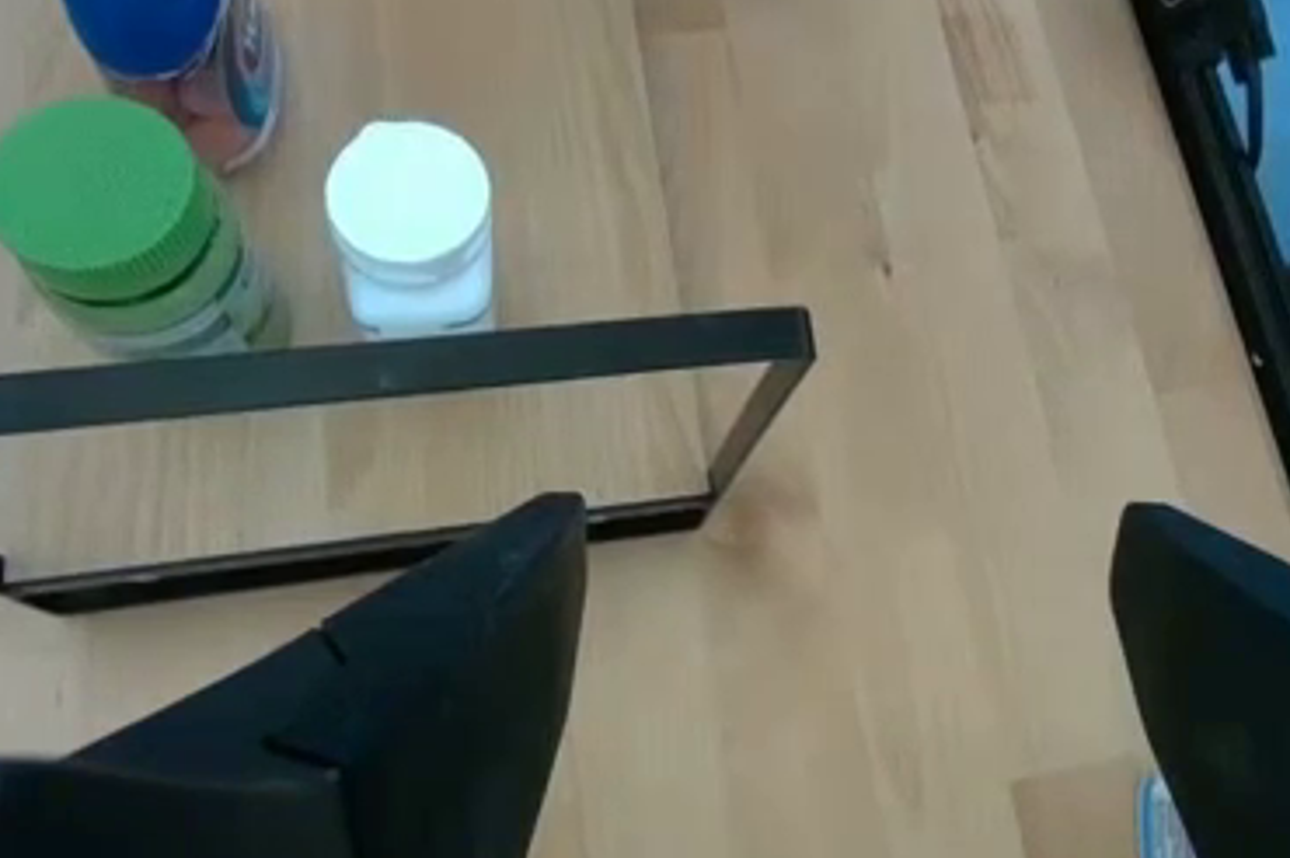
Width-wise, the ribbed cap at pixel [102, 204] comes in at 4.4 cm.
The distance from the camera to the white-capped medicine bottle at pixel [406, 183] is 27.8 cm.
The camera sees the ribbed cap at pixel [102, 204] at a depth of 24.9 cm.
